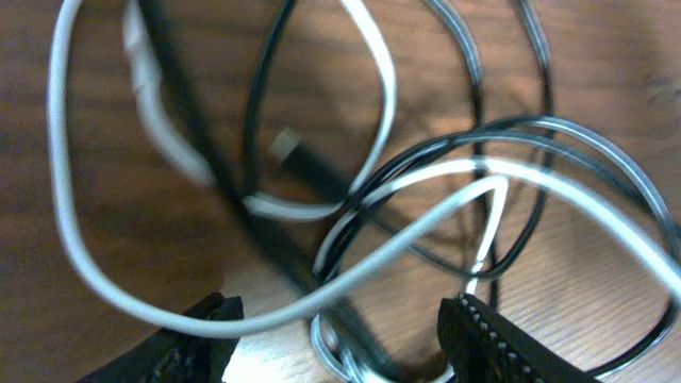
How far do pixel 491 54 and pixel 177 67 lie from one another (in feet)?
0.437

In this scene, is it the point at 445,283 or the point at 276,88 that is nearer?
the point at 276,88

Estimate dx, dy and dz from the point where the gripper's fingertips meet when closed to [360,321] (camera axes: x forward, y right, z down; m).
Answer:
(0.034, 0.007, 0.015)

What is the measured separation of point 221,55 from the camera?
105 mm

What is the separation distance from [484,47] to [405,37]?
0.148 ft

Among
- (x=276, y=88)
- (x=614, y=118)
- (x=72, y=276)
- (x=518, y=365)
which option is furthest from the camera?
(x=614, y=118)

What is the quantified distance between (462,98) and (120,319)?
148 millimetres

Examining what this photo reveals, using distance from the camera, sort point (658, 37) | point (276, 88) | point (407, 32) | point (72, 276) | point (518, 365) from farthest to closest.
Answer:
point (658, 37), point (407, 32), point (276, 88), point (72, 276), point (518, 365)

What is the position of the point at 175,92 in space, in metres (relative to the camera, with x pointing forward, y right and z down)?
(0.099, -0.049, -0.029)

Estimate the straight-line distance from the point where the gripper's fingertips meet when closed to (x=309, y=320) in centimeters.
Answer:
2.8

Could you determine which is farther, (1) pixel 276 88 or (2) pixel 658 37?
(2) pixel 658 37

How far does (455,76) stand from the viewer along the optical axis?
0.149 metres

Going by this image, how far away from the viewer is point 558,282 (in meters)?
0.186

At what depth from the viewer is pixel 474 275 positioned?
0.506 ft

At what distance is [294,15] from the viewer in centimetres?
11.5

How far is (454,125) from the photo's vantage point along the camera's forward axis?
0.149m

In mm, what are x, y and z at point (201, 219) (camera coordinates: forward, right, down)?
(103, -42, 8)

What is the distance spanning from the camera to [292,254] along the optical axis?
116mm

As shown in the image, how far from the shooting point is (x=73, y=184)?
0.089m

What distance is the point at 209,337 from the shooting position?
0.079 meters

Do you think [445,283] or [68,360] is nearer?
[68,360]

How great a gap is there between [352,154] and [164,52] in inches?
2.63

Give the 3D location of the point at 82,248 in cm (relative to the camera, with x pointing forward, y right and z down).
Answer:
(9.0, -6.9, 1.5)

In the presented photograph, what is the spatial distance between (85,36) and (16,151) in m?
0.034

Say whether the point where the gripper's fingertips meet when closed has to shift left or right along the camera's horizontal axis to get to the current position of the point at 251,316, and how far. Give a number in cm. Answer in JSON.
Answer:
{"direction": "left", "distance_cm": 2.9}

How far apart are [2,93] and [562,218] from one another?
0.752 feet

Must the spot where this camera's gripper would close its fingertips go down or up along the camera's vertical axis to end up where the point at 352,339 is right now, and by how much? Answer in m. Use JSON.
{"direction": "down", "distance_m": 0.021}
